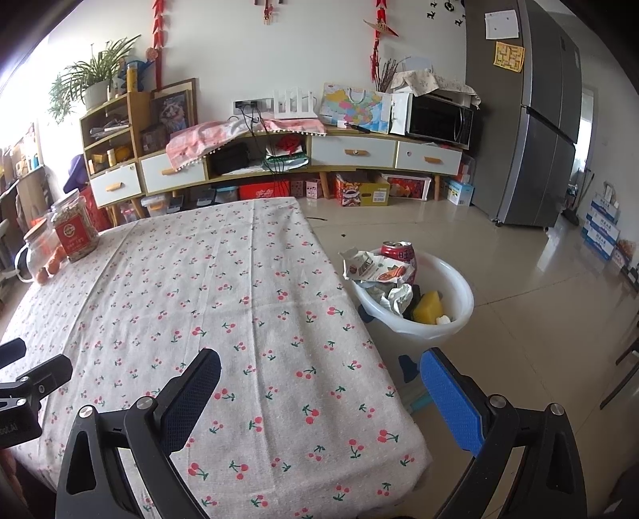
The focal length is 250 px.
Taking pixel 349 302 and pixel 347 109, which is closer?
pixel 349 302

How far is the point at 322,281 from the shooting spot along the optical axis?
0.320 meters

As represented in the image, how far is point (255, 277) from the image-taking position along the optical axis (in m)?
0.315

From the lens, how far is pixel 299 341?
0.788 ft

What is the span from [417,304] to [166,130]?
1.552 metres

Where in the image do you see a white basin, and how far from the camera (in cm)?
[453,308], 35.8 cm

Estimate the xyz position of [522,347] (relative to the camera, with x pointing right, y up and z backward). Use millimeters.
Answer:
(647, -215, -572)

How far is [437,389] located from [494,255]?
47.25 inches

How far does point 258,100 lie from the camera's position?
1072mm

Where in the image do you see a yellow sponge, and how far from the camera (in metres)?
(429, 306), 0.343 metres

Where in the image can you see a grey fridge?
[531,120]

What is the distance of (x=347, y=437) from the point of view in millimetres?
166

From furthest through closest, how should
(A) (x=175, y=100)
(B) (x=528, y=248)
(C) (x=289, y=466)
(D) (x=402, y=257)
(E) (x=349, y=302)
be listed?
(B) (x=528, y=248) > (A) (x=175, y=100) > (D) (x=402, y=257) > (E) (x=349, y=302) > (C) (x=289, y=466)

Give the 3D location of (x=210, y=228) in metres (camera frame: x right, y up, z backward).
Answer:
(-0.207, 0.098, -0.422)

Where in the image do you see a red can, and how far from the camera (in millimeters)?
[399,254], 348 millimeters

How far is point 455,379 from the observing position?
0.080 metres

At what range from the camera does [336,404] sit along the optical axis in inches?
7.54

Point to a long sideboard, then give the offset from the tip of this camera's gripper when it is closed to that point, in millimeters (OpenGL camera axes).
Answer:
[352,152], offset (160, 707, -1024)

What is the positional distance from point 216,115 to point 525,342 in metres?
1.803

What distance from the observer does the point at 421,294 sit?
0.425 meters

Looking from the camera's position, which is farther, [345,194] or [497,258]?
[345,194]

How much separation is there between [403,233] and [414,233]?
6.3 cm
